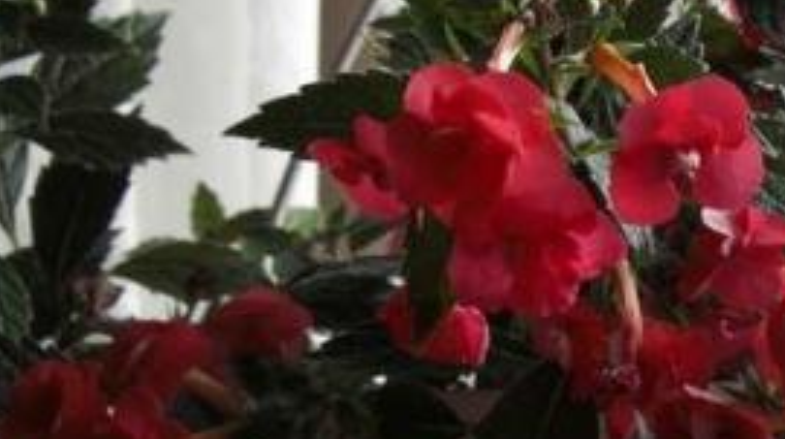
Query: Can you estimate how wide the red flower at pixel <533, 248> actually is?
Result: Roughly 0.036 meters
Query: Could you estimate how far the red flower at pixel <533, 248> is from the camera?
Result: Roughly 0.529 meters
